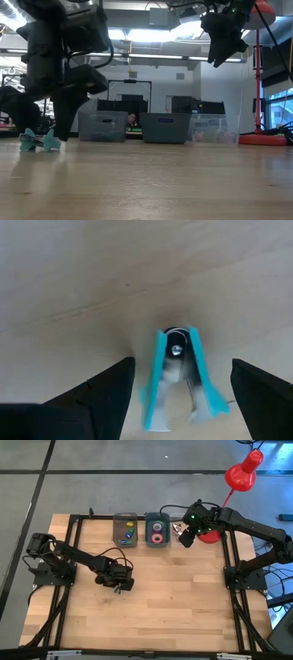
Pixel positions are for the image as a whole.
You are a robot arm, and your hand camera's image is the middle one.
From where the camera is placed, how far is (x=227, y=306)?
0.103 m

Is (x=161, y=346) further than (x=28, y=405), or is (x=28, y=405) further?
(x=161, y=346)

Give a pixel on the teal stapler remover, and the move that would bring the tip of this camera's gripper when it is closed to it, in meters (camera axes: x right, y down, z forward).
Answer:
(159, 368), offset (-0.013, -0.002, -0.012)

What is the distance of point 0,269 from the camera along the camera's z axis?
0.081 m

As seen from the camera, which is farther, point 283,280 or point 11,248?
point 283,280

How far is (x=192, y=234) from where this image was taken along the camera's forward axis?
84 millimetres

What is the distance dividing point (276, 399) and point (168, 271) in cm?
6.7

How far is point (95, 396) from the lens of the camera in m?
0.065

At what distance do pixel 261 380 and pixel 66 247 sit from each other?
3.67 inches

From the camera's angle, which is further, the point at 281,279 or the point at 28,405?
the point at 281,279

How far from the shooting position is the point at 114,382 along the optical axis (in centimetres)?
7.7

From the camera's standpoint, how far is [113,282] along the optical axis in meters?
0.089

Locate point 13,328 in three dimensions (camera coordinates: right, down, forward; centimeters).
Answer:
(-5.8, -0.1, 9.2)

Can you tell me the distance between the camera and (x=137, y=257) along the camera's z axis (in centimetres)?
8.6

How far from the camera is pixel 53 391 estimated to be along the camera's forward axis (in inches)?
4.37

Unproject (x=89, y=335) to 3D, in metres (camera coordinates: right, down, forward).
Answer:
(-0.028, 0.003, 0.099)

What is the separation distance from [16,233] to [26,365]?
6.0 centimetres

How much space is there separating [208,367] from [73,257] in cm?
9.4
